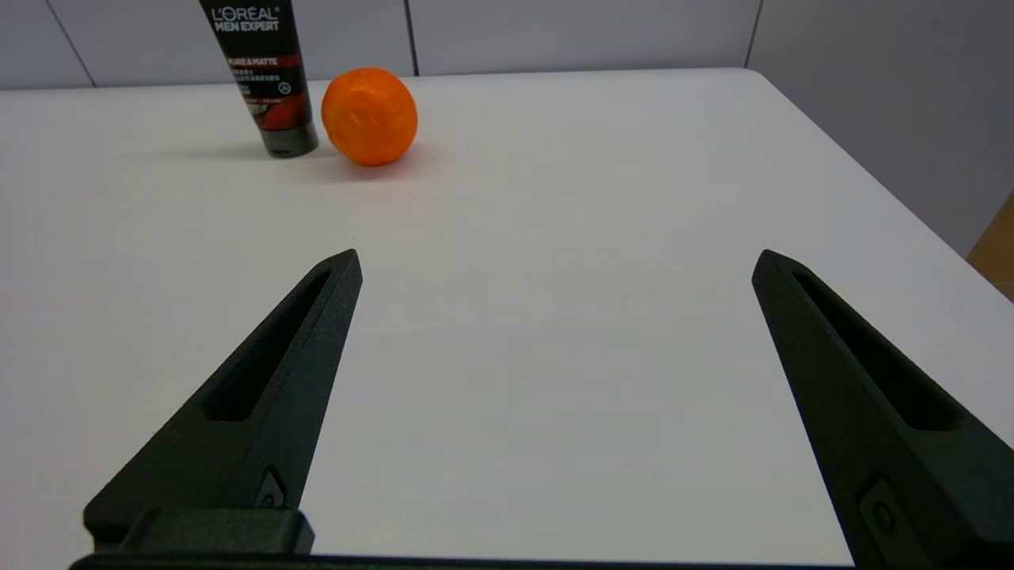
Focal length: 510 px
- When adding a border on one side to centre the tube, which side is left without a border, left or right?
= right
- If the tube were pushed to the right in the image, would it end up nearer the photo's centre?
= yes
